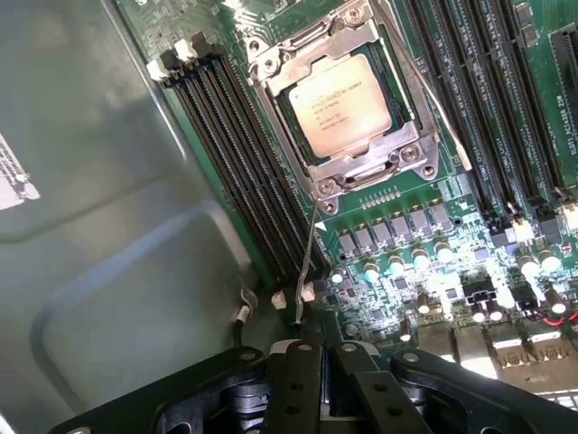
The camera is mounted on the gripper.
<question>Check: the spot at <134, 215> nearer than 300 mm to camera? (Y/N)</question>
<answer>Y.</answer>
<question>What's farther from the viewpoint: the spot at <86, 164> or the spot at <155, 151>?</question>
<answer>The spot at <155, 151> lies farther out.</answer>
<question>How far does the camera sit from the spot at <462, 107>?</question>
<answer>It's roughly 163 mm from the lens.</answer>
